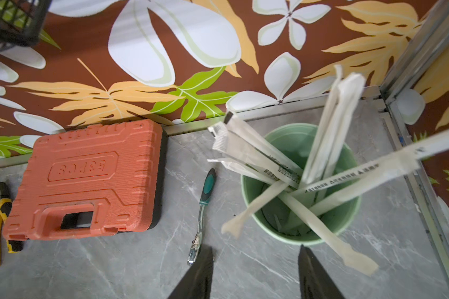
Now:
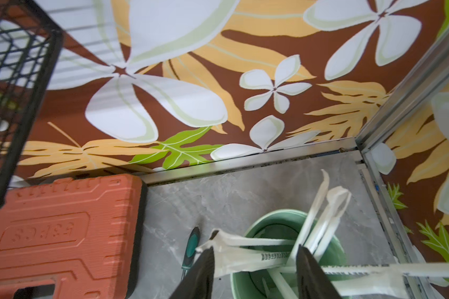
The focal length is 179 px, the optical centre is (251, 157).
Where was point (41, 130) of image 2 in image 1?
[72, 68]
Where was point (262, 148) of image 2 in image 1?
[277, 99]
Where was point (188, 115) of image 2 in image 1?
[202, 51]
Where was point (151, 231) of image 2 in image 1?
[172, 174]
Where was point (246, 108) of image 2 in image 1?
[259, 42]
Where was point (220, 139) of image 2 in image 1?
[234, 84]
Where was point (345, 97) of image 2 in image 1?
[368, 26]
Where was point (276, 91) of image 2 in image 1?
[291, 18]
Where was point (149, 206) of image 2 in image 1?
[170, 153]
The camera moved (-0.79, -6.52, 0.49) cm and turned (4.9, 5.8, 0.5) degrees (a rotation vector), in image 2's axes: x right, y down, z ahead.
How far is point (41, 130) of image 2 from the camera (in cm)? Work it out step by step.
Match in image 1: (72, 68)
Lens distortion: small, but non-square pixels can throw off triangulation
Depth ≈ 24.3 cm
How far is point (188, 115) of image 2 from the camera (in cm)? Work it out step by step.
Match in image 1: (202, 51)
Lens distortion: small, but non-square pixels can throw off triangulation
Depth ≈ 26.1 cm
